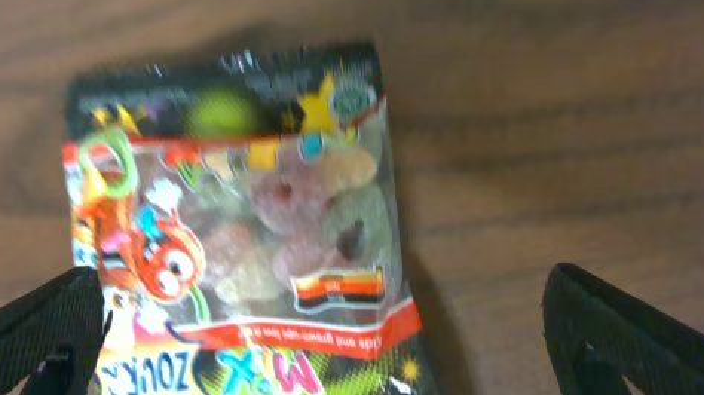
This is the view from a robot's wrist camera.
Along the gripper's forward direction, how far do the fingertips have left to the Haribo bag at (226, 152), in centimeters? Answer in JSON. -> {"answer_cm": 5.2}
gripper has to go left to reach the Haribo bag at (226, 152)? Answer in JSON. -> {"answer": true}
